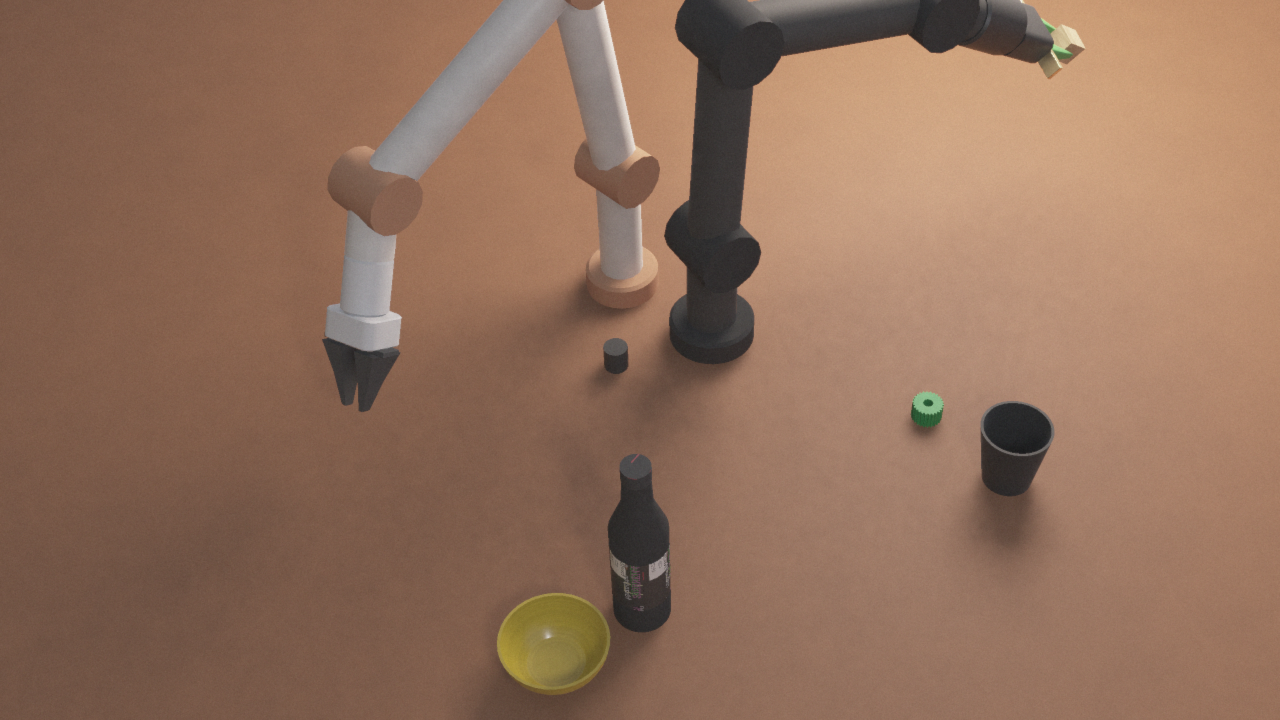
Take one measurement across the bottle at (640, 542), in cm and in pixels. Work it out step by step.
Physical size: about 5.8 cm
Edges: (609, 543), (669, 542)
Size in pixels = sqrt((669 - 609)^2 + (543 - 542)^2) = 60 px
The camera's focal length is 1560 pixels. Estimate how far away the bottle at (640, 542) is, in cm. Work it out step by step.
Distance = focal length * physical size / size in pixels = 1560 * 5.8 / 60 = 150.8 cm
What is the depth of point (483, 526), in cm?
169.7
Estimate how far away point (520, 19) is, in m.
1.561
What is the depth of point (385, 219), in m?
1.609
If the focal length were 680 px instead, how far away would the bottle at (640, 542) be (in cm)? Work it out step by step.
Distance = focal length * physical size / size in pixels = 680 * 5.8 / 60 = 65.7 cm
